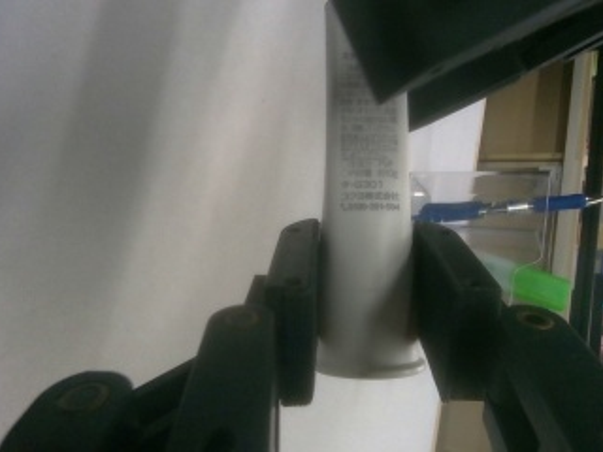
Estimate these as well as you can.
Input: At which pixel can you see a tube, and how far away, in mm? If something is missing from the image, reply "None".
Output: [364, 142], 80 mm
